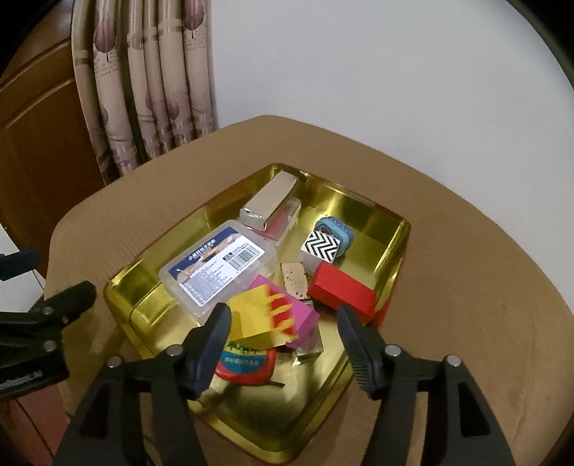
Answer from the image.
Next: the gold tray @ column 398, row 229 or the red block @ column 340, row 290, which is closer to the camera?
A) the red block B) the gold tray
A) the red block
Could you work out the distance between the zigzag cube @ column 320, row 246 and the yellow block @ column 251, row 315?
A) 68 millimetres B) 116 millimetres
B) 116 millimetres
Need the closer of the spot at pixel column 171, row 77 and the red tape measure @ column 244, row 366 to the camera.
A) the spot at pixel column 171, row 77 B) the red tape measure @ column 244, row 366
B) the red tape measure @ column 244, row 366
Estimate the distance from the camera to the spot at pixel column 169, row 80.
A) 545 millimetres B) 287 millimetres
A) 545 millimetres
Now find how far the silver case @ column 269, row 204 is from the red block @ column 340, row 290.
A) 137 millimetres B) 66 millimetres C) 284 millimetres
A) 137 millimetres
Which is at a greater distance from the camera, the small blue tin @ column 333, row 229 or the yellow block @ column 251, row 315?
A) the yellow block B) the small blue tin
B) the small blue tin
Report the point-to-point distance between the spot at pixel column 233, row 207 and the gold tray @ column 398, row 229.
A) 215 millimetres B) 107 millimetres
A) 215 millimetres
